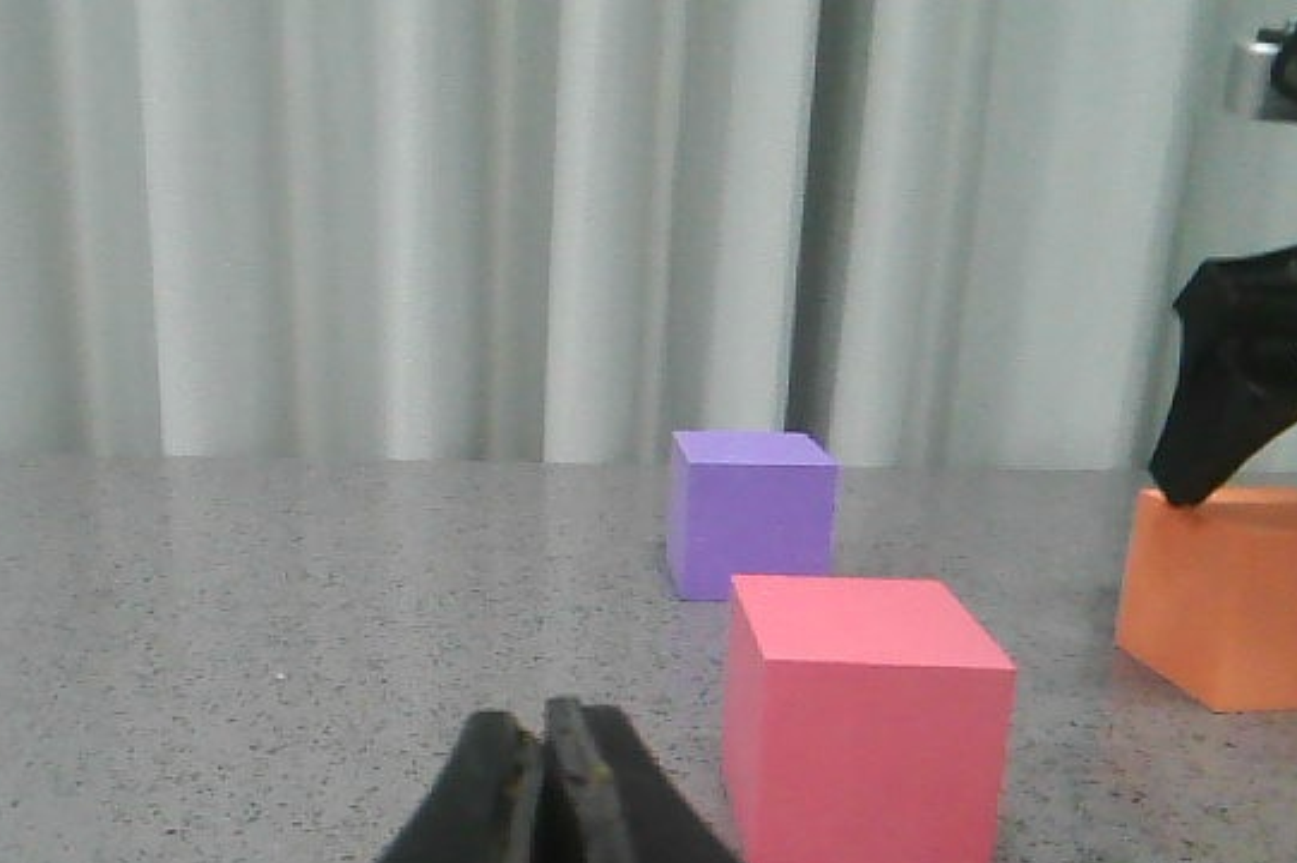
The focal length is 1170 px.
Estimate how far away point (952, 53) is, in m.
0.657
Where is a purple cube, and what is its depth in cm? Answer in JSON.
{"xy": [753, 495], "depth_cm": 47.4}
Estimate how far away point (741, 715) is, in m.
0.315
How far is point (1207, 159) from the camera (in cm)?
68.6
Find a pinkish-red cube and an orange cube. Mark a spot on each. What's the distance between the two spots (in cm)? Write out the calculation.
Pinkish-red cube: at (869, 693), depth ~ 28.1 cm
Orange cube: at (1211, 614), depth ~ 39.7 cm
Difference across the image ~ 14.7 cm
Depth difference = 39.7 - 28.1 = 11.6 cm
Distance = sqrt(difference across the image**2 + depth difference**2) = sqrt(14.7**2 + 11.6**2) = 18.7 cm
